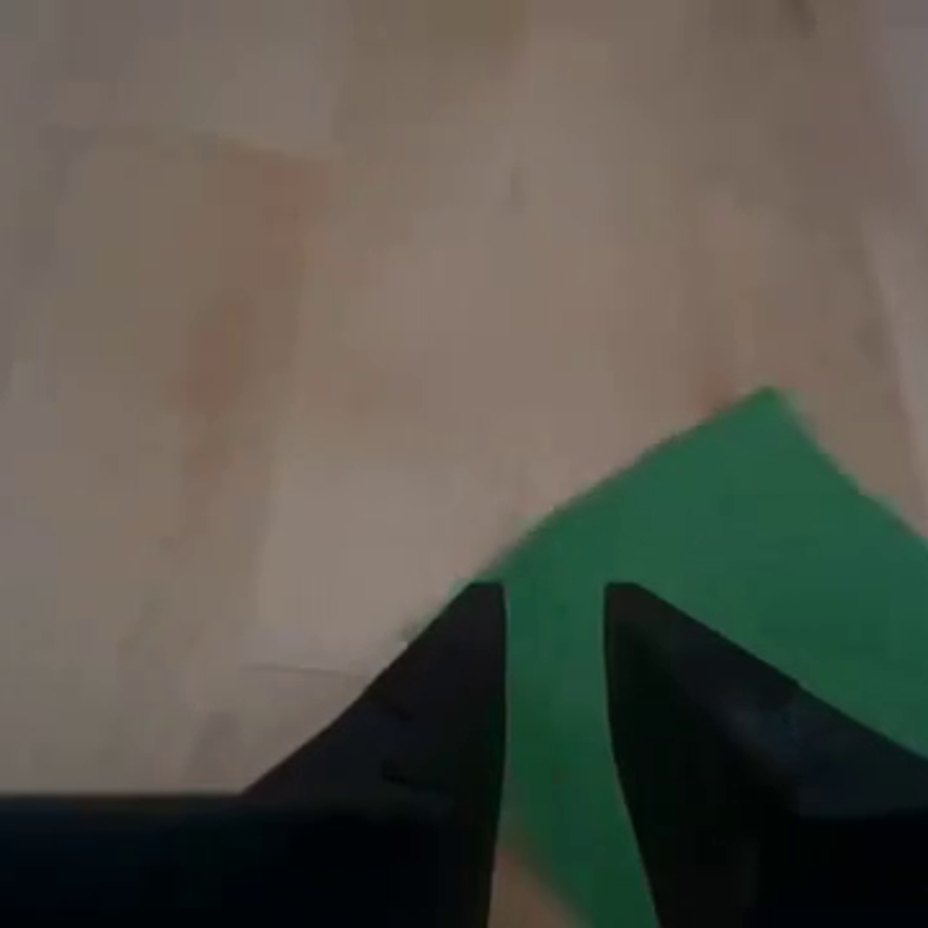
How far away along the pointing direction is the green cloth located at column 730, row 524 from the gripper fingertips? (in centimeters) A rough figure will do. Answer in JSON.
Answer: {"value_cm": 4}
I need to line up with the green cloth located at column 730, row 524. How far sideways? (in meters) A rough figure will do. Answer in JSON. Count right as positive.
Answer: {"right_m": 0.04}
